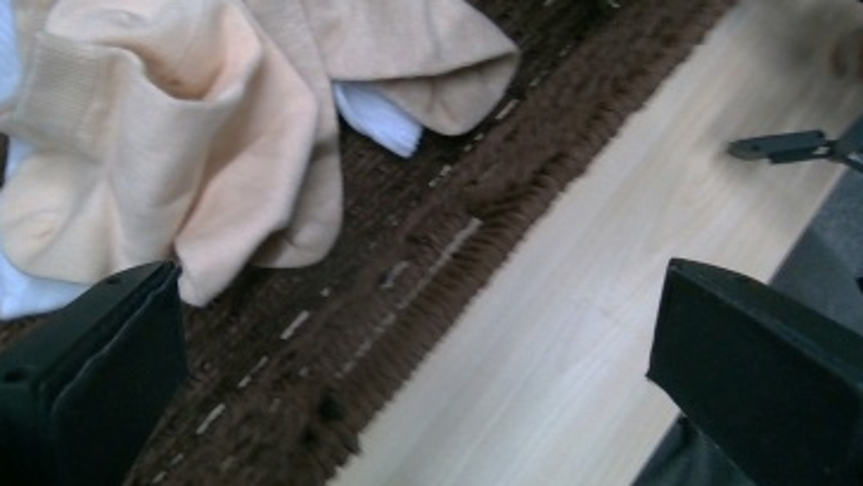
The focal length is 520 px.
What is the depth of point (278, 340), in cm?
22.7
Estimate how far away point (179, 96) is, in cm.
18.5
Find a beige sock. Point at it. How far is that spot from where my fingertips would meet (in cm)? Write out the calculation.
Where the fingertips would meet: at (411, 280), depth ≈ 11.4 cm
Beige sock: at (162, 110), depth ≈ 15.4 cm
Ahead = object depth − fingertip depth = 15.4 − 11.4 = 4.0 cm
Right of the fingertips ≈ -7.1 cm
Down from the fingertips ≈ -4.8 cm
Total distance = √(ahead² + right² + down²) = √(4.0² + (-7.1)² + (-4.8)²) = 9.5 cm
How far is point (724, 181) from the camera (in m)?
0.29
